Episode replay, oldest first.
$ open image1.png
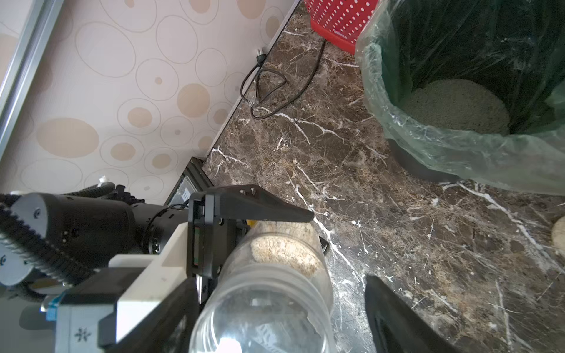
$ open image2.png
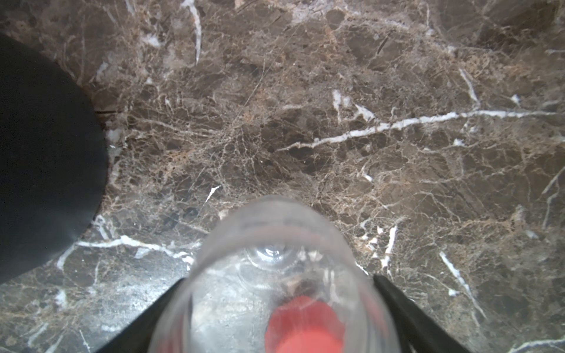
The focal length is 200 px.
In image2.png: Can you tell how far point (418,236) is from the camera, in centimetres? 19.3
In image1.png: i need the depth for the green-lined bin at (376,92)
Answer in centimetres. 19.5
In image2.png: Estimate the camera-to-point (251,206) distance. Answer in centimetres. 17.7
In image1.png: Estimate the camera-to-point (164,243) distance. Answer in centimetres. 18.1
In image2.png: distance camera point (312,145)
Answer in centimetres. 18.0
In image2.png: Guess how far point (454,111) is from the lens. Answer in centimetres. 19.0
